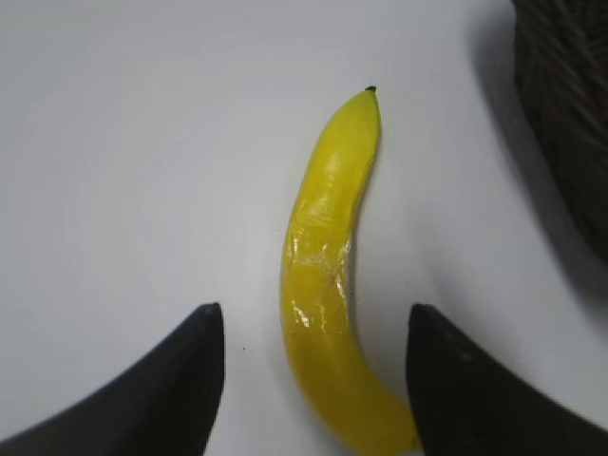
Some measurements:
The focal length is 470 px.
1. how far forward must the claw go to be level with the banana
69 mm
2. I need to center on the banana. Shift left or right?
Right
